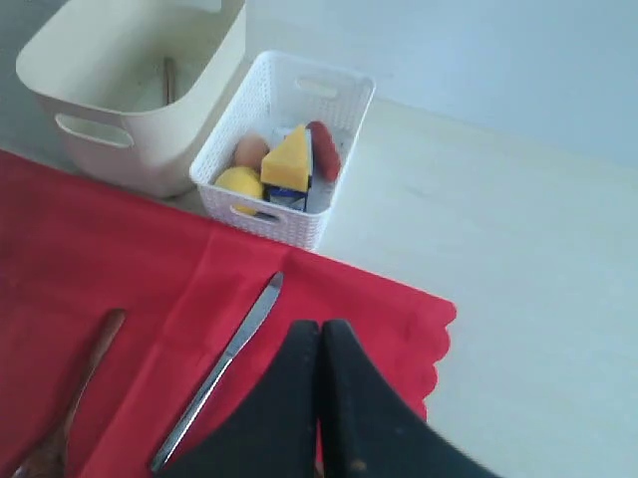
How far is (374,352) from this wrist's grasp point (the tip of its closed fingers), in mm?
375

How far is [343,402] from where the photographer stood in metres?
0.08

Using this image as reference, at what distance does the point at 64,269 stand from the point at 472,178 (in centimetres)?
48.3

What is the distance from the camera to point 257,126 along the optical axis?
2.088 feet

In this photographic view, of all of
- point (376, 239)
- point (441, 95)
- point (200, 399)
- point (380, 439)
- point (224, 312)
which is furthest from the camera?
point (441, 95)

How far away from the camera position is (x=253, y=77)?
23.01 inches

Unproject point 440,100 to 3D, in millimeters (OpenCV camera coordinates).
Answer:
(165, -161, 662)

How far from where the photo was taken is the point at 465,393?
18.66 inches

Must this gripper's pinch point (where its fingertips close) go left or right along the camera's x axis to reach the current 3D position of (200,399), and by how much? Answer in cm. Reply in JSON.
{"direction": "left", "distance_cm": 10.7}

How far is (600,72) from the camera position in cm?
55.3

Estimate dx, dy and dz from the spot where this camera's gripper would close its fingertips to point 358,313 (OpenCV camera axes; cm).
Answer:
(4.0, 6.2, 37.9)

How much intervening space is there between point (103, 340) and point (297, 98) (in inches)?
14.36

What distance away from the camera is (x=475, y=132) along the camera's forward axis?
2.204ft

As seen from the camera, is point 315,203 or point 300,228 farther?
point 315,203

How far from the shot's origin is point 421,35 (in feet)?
1.94

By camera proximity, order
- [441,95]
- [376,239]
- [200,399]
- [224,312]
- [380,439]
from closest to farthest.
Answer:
[380,439] → [200,399] → [224,312] → [376,239] → [441,95]

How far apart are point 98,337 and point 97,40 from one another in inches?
13.70

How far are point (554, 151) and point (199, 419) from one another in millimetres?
546

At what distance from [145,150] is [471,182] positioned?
15.31 inches

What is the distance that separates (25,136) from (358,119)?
1.368 feet

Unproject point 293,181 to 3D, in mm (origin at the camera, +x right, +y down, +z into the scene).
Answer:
(-25, -40, 516)

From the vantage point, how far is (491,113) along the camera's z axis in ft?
2.14

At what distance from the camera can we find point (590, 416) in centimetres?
46.9

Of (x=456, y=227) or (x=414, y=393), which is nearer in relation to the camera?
(x=414, y=393)

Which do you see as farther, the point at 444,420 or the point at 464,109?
the point at 464,109

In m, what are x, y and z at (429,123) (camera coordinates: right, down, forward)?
(0.154, -0.131, 0.676)

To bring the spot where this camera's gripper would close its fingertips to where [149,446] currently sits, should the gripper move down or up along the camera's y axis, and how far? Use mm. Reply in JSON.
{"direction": "down", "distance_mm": 161}
